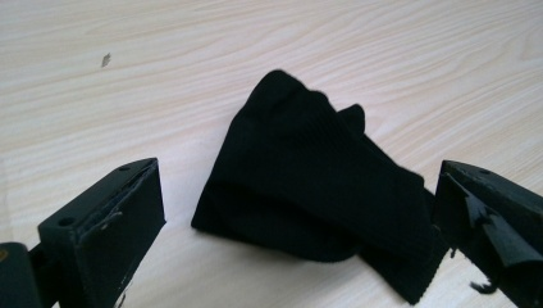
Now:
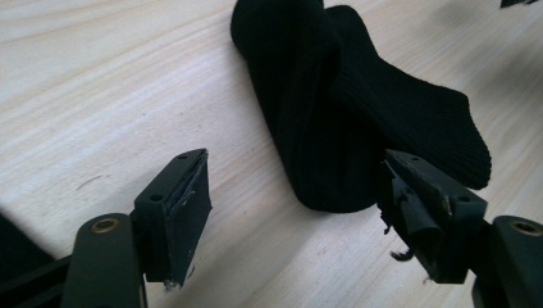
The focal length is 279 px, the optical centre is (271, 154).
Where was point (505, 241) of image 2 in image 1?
on the gripper
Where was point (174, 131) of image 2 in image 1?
[467, 154]
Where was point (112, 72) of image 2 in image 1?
[428, 121]
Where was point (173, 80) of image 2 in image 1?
[458, 128]
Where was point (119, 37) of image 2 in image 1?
[426, 103]
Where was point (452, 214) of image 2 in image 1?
on the gripper
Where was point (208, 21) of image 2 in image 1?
[466, 97]
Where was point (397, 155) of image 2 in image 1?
on the gripper
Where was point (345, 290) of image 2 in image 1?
out of view
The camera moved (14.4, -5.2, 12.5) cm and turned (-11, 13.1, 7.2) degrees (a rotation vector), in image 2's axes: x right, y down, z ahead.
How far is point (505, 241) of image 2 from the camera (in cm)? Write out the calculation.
In image 1: it moves with the camera, so can't triangulate
Depth ~ 5.8 cm
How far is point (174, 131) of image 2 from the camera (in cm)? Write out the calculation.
In image 1: (467, 154)
Lens distortion: small
Corrected for the turn = (467, 154) rotated by (11, -13.1, -7.2) degrees = (383, 84)
Disparity in x = 383 - 174 = 209 px
Pixels from centre = 383 - 271 = 112 px
Depth = (focal length * move right - pixels from centre * move ahead) / disparity = (279 * 14.4 - 112 * 12.5) / 209 = (4017.6 - 1400) / 209 = 2617.6 / 209 = 12.5 cm
